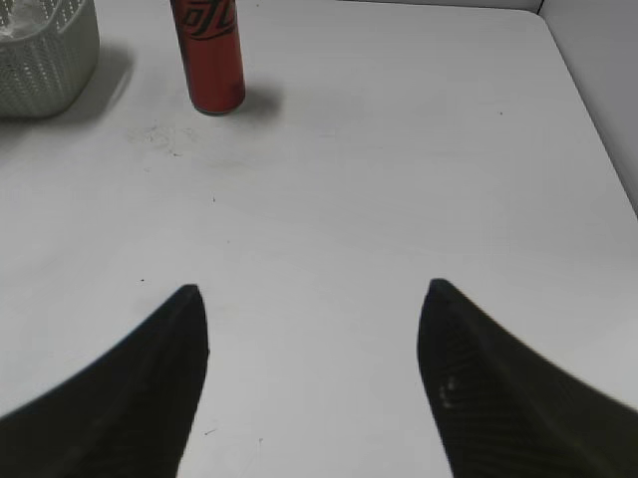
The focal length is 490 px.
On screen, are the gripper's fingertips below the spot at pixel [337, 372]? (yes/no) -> no
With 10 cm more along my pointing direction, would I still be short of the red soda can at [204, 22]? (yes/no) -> yes
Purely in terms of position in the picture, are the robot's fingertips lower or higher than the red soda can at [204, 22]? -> lower
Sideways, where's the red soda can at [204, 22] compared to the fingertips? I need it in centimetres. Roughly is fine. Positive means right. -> -8
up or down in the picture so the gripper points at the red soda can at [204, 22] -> up
